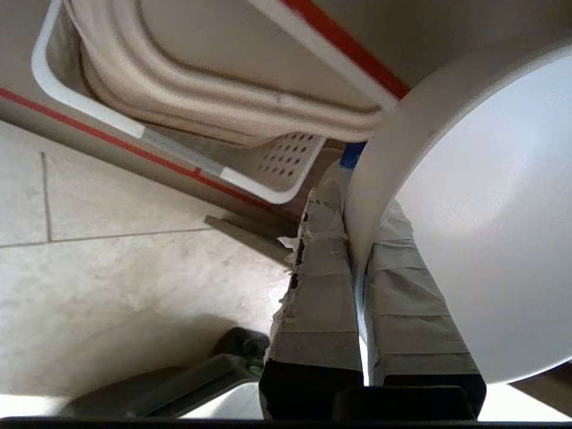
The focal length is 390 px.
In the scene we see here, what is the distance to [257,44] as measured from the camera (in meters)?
0.246

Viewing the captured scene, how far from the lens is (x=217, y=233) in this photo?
699 mm

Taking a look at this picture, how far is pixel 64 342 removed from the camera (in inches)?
23.59

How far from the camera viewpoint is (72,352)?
1.991 ft

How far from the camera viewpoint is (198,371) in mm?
499

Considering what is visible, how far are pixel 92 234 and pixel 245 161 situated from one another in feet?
0.880

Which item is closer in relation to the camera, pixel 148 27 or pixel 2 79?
pixel 148 27

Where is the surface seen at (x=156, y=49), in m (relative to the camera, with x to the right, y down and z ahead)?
(-0.074, -0.094, 0.226)

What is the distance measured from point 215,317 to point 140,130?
46.3cm

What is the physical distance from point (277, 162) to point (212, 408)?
0.996 ft

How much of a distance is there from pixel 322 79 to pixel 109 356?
0.576 m

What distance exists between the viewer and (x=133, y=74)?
0.753 ft

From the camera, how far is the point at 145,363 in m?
0.667

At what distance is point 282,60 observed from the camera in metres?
0.255

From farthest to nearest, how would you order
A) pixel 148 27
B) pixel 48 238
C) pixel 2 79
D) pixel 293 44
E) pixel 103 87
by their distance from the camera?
1. pixel 48 238
2. pixel 2 79
3. pixel 103 87
4. pixel 293 44
5. pixel 148 27

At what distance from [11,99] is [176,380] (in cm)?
37.3

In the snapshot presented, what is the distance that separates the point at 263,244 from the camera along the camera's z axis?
454 mm

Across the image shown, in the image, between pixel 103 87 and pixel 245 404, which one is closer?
pixel 103 87

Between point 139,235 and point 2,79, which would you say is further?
point 139,235

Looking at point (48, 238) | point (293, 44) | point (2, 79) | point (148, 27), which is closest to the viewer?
point (148, 27)

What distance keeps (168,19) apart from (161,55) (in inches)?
0.78

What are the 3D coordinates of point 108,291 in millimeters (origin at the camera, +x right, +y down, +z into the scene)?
(-276, 121, 620)

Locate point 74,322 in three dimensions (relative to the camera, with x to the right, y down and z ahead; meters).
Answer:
(-0.319, 0.164, 0.601)
